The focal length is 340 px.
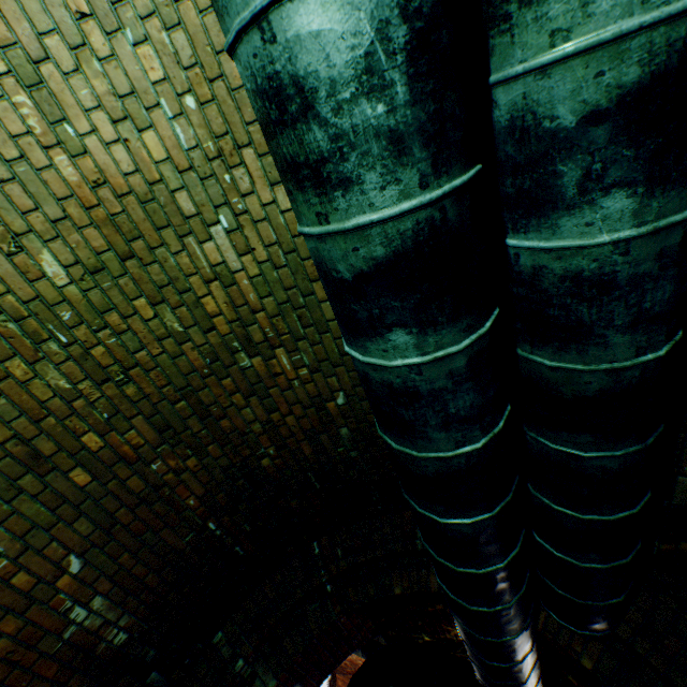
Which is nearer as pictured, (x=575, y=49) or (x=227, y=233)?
(x=575, y=49)

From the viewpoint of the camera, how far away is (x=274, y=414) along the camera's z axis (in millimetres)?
2857

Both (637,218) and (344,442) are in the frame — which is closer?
(637,218)

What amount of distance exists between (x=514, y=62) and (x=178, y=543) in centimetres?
358

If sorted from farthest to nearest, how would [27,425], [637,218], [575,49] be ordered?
[27,425]
[637,218]
[575,49]

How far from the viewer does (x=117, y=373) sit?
2.28 meters

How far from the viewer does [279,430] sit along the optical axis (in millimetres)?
2941

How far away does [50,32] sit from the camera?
1614 mm

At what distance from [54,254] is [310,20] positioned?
1986 millimetres

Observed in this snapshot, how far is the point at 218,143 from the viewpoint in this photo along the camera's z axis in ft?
6.22

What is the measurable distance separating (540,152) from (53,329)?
257cm

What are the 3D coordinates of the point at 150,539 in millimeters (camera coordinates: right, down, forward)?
(-1503, 1528, 2680)

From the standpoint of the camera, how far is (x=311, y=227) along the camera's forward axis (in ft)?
3.51

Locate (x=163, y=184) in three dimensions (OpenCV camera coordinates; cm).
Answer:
(-103, -91, 197)

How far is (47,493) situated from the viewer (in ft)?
7.14

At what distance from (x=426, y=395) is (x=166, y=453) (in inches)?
87.4

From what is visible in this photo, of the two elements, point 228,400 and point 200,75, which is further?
point 228,400

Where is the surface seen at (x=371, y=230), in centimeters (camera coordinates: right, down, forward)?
(8, -32, 97)

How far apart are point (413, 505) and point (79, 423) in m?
2.16

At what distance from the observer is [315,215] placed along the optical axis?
102 cm

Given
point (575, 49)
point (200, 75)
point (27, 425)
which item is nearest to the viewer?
point (575, 49)

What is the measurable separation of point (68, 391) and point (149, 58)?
1.93 m

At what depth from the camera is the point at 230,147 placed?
1904 millimetres
